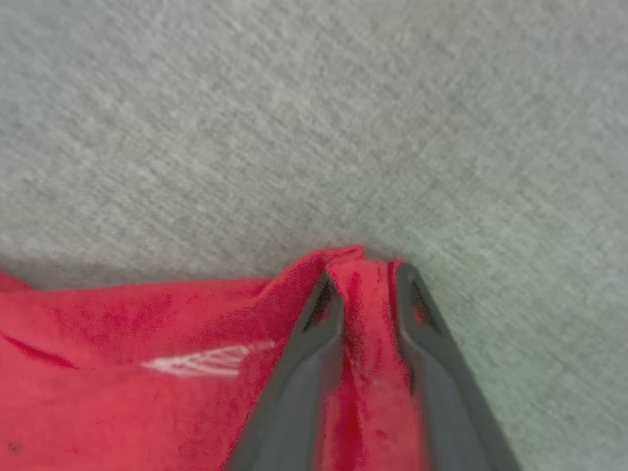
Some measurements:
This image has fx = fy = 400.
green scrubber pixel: no green scrubber in view
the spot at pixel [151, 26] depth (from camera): 84 millimetres
